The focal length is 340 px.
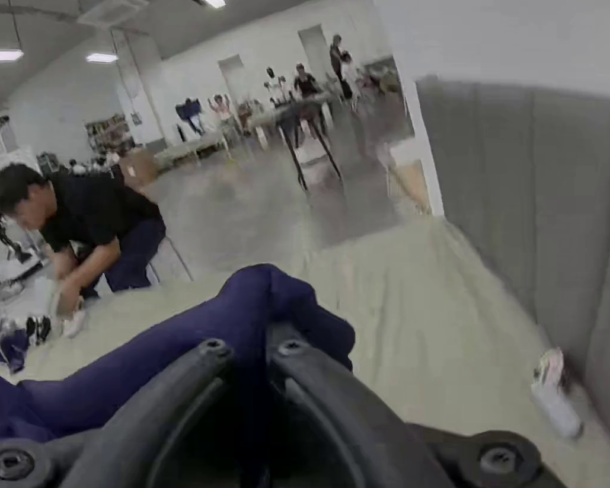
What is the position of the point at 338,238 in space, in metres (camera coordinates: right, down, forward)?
(0.211, -0.034, 2.150)

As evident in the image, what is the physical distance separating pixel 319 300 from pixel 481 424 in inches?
18.36

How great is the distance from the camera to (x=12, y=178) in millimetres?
893

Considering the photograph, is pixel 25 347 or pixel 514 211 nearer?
pixel 514 211

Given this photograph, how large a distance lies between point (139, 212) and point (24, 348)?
0.795 m

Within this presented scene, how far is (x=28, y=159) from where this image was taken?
4674mm

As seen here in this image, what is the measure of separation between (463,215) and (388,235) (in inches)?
9.45

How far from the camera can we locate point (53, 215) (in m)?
1.087

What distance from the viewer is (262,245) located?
247.9 centimetres

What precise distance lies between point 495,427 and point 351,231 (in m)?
1.814

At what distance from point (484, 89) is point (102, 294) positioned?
1379 mm

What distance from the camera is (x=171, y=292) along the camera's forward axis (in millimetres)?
1041

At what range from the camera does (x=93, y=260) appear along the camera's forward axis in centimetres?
115.8

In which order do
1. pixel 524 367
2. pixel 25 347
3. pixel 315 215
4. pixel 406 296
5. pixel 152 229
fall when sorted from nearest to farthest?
pixel 524 367 < pixel 406 296 < pixel 25 347 < pixel 152 229 < pixel 315 215

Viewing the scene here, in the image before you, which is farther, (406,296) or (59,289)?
(59,289)

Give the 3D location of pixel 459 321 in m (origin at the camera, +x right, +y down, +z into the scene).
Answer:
(0.291, 0.153, 0.596)

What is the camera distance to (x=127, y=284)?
1256 millimetres

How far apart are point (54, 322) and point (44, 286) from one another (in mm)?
156

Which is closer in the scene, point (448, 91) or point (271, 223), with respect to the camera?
point (448, 91)

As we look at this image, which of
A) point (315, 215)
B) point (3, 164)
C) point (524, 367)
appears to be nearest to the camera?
point (524, 367)

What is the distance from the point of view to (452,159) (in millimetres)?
728

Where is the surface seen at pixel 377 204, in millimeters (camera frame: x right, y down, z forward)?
(526, -271, 2388)

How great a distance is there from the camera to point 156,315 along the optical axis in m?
0.936
